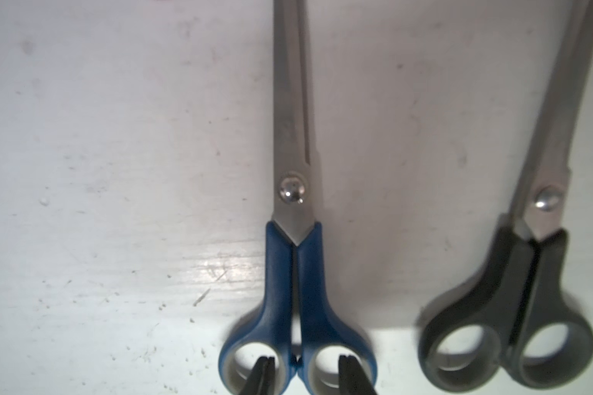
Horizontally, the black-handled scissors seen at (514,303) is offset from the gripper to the right.
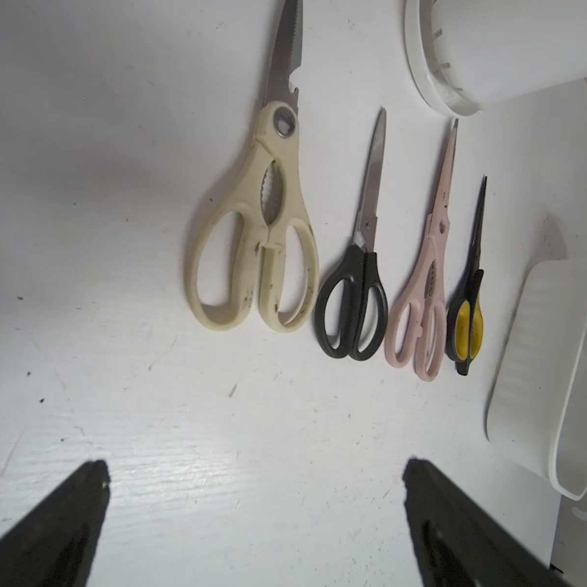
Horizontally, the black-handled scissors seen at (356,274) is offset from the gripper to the right.
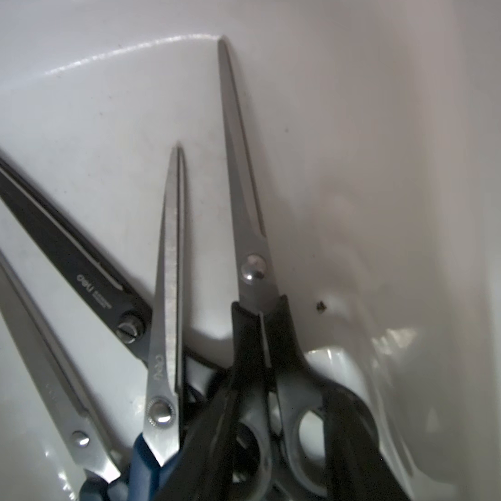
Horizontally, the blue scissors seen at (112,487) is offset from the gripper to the left.
